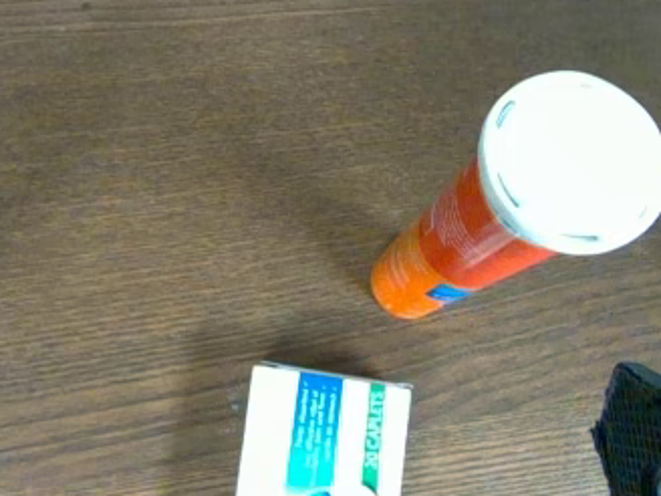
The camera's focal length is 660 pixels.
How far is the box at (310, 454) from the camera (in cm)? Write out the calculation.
Physical size ≈ 4.9 cm
Edges: (243, 447), (401, 465)
Size in the image = √((401 - 243)² + (465 - 447)²) = 159 px
Depth = focal length × physical size / size in the image = 660 × 4.9 / 159 = 20.3 cm
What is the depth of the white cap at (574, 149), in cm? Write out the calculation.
Physical size ≈ 3.4 cm
Edges: (574, 71), (574, 253)
Size in the image = 253 - 71 = 182 px
Depth = focal length × physical size / size in the image = 660 × 3.4 / 182 = 12.3 cm
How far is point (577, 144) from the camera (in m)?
0.118
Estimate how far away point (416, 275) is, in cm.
18.8
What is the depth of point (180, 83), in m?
0.268
